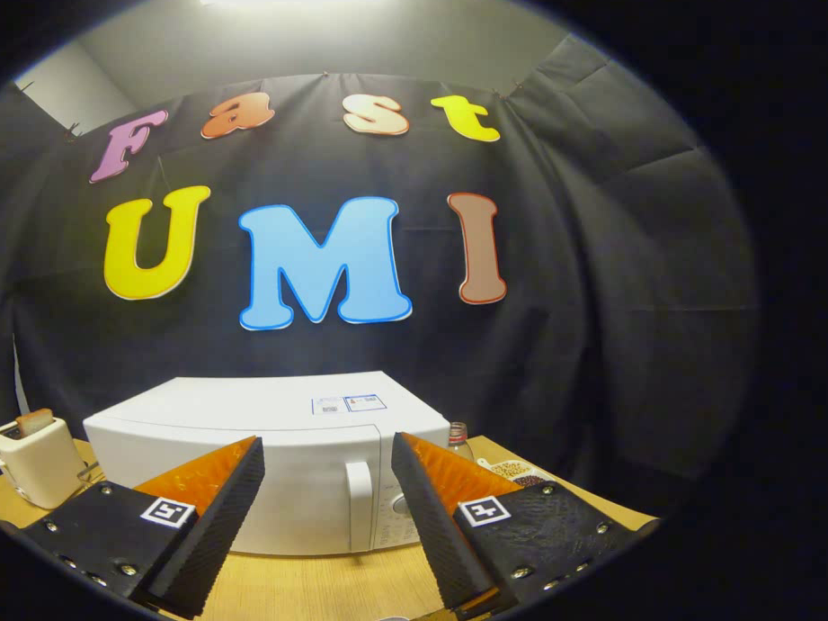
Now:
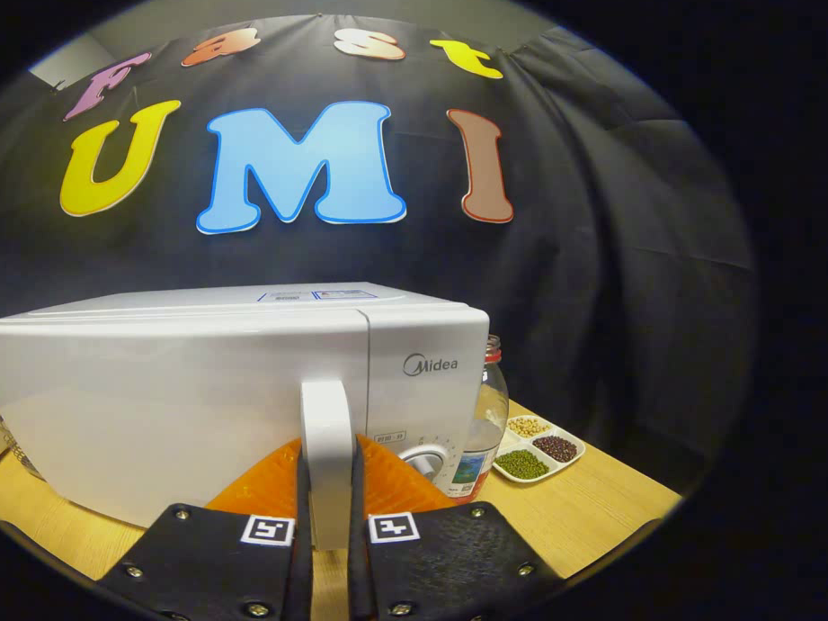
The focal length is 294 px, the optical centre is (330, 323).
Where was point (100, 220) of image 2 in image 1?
[147, 303]
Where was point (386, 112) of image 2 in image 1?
[394, 208]
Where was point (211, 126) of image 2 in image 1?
[242, 222]
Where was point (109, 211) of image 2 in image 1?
[157, 299]
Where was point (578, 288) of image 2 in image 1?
[566, 347]
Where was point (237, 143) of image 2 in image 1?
[268, 244]
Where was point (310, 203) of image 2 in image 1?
[334, 306]
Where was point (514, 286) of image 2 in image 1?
[507, 355]
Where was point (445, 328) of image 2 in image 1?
[425, 434]
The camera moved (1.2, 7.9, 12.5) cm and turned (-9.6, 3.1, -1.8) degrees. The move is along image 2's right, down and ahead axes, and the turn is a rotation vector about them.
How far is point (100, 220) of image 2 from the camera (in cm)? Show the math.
Same point in image 1: (147, 303)
Lens distortion: too large to triangulate
Depth ≈ 41.1 cm
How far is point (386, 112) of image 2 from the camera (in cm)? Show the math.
Same point in image 1: (394, 208)
Lens distortion: too large to triangulate
Depth ≈ 40.8 cm
